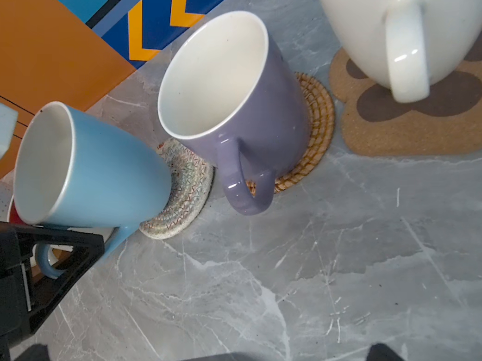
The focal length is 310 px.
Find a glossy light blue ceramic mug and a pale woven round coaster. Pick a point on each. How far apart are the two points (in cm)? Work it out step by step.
Glossy light blue ceramic mug: pixel (91, 169), depth ~ 21.2 cm
Pale woven round coaster: pixel (186, 201), depth ~ 29.2 cm
Difference across the image ~ 6.3 cm
Depth difference = 29.2 - 21.2 = 8.0 cm
Total distance = sqrt(difference across the image**2 + depth difference**2) = sqrt(6.3**2 + 8.0**2) = 10.2 cm
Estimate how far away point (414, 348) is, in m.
0.164
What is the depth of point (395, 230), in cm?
18.9
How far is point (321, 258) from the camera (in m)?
0.209
